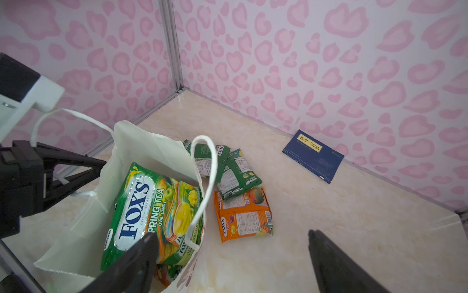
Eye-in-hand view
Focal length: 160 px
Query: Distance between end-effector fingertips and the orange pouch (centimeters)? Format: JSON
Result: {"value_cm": 35.2}
